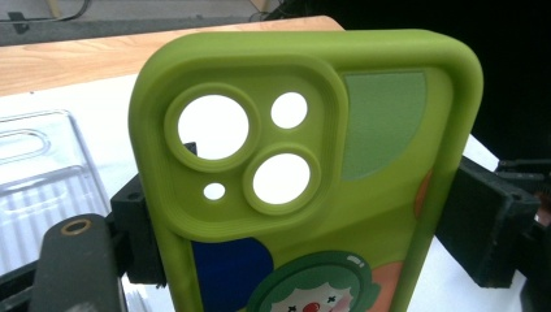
The distance from the camera to point 104,17 is 130.6 cm.
Relative to the camera, point 125,74 sits at a depth of 36.7 cm.
Measured from the camera, point 118,16 is 134.4 cm away.
Of point 60,216 and point 121,29, the camera is farther from point 121,29.
The estimated depth of point 24,20 from the camera is 116.6 cm.
Going straight from point 161,299 to point 24,20 covers 150.0 cm.
The distance from the camera to point 161,299 comes out to 22.8 cm.
